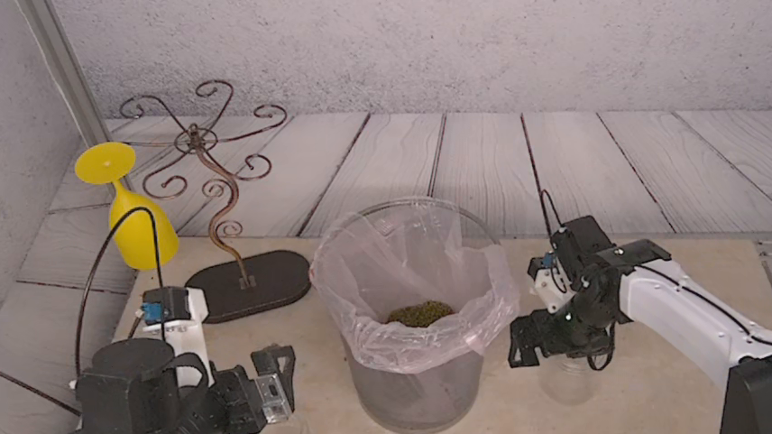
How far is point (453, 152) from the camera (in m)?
1.141
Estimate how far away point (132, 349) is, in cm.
50.7
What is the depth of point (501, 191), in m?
1.199
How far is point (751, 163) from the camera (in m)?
1.157
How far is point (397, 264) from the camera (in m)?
0.960
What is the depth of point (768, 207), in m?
1.233
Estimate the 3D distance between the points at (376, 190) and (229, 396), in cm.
65.5
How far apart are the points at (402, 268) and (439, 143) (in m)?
0.274
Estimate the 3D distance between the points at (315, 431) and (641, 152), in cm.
69.5
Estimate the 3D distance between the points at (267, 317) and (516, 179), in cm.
48.5
